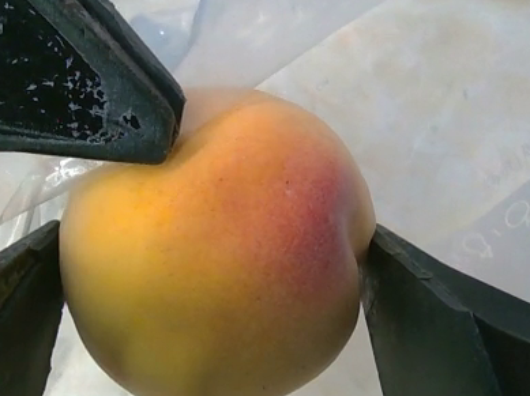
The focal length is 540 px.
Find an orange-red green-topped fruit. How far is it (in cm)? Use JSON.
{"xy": [211, 260], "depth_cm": 10.6}
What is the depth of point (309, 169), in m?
0.12
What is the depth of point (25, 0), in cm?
8.4
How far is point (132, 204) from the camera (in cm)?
10.8
